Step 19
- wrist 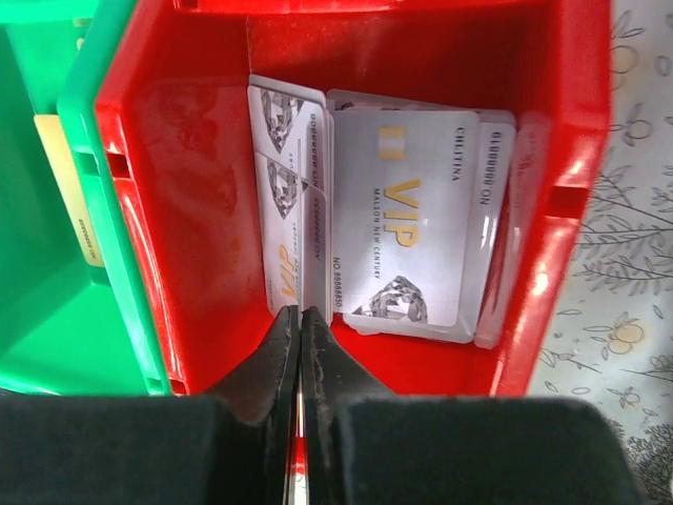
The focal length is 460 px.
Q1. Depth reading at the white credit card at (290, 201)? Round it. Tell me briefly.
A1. Somewhere near 18cm.

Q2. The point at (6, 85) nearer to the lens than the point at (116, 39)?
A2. Nope

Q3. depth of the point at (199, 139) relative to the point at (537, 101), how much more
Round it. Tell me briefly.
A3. 4cm more distance.

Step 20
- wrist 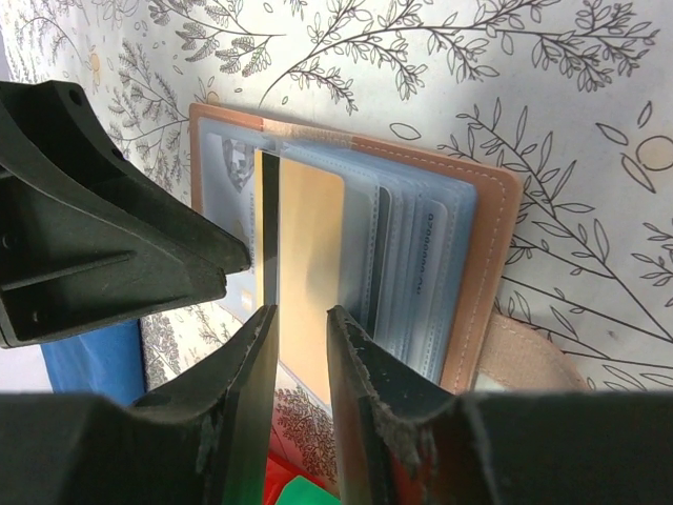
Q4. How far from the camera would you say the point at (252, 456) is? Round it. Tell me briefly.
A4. Roughly 9cm from the viewpoint.

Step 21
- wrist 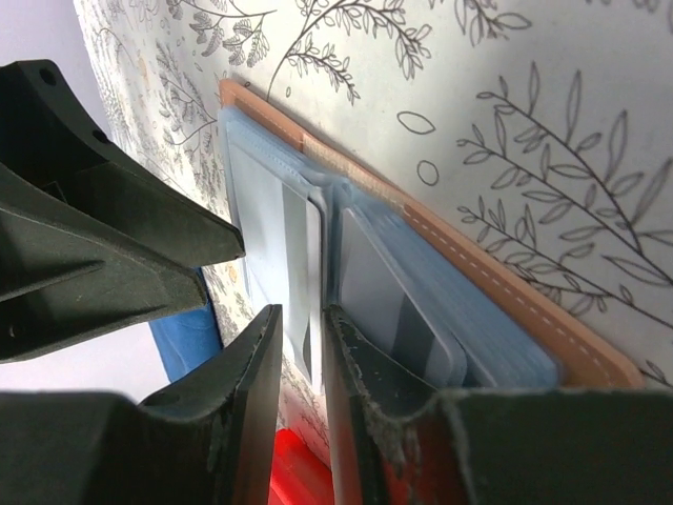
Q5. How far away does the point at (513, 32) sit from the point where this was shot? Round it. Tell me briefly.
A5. The depth is 8cm.

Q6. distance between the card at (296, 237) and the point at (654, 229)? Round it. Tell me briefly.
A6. The distance is about 9cm.

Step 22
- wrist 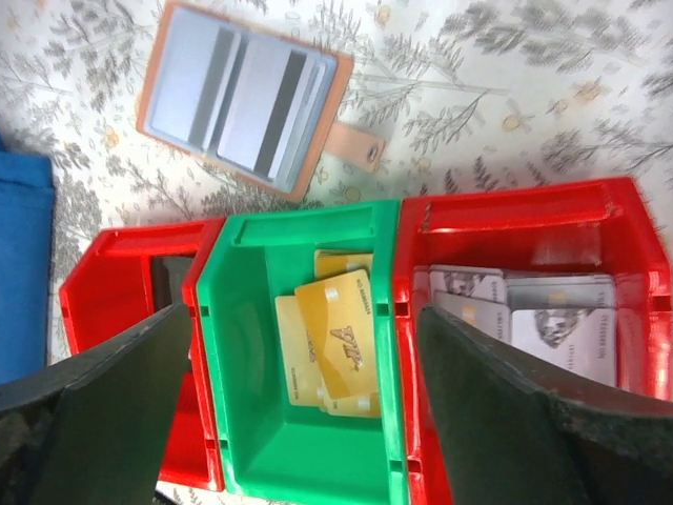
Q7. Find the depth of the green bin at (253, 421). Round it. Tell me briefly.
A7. It's 31cm away.

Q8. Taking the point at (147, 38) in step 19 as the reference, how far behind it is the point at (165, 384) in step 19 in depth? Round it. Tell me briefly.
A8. Looks like 5cm.

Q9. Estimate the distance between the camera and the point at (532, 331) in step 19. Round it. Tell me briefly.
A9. Estimated at 12cm.

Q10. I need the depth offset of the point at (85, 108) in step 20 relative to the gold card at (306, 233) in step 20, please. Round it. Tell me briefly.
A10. Approximately 4cm.

